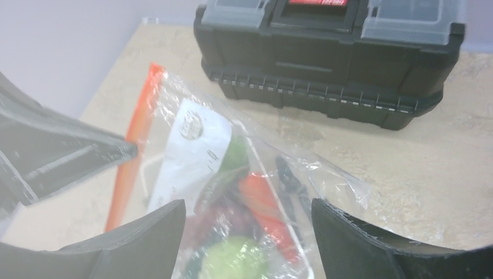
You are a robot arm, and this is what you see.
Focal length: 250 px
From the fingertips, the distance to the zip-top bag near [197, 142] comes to 9.9 centimeters.
